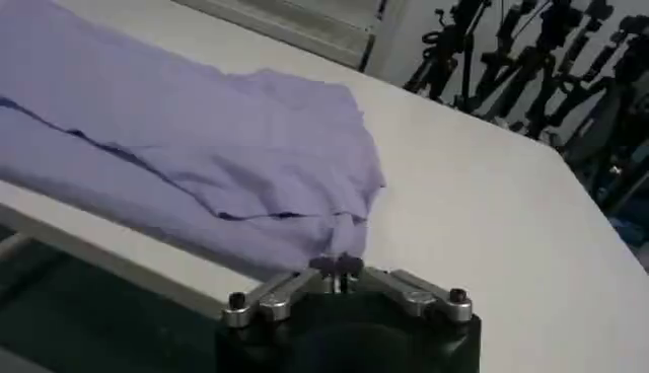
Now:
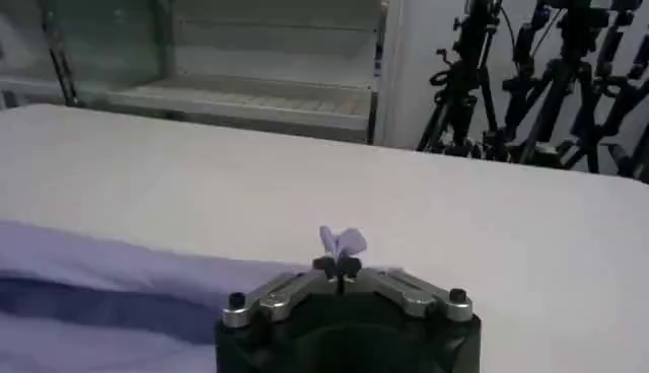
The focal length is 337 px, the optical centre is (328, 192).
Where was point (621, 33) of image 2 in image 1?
[587, 38]
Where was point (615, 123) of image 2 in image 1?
[560, 116]
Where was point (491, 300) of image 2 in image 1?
[430, 183]
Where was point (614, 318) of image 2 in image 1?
[499, 208]
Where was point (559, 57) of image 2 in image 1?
[534, 45]
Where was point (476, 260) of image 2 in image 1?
[426, 163]
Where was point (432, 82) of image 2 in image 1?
[424, 39]
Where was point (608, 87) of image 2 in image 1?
[564, 83]
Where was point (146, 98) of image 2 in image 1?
out of view
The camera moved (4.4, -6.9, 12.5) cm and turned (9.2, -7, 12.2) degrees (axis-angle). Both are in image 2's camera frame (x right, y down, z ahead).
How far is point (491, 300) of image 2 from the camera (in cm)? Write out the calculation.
In image 1: (430, 183)
Lens distortion: small
Without the rotation = (430, 183) rotated by (-9.2, 7, -12.2) degrees = (479, 211)
Disparity in y = 211 - 300 = -89 px
Pixels from centre = 211 - 192 = 19 px
Depth = (focal length × move down - pixels from centre × move ahead) / disparity = (337 × (-6.9) - 19 × 12.5) / (-89) = (-2325.3 - 237.5) / (-89) = -2562.8 / (-89) = 28.8 cm
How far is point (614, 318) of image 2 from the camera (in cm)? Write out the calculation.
In image 1: (499, 208)
Lens distortion: small
Without the rotation = (499, 208) rotated by (-9.2, 7, -12.2) degrees = (562, 221)
Disparity in y = 221 - 318 = -97 px
Pixels from centre = 221 - 192 = 29 px
Depth = (focal length × move down - pixels from centre × move ahead) / disparity = (337 × (-6.9) - 29 × 12.5) / (-97) = (-2325.3 - 362.5) / (-97) = -2687.8 / (-97) = 27.7 cm
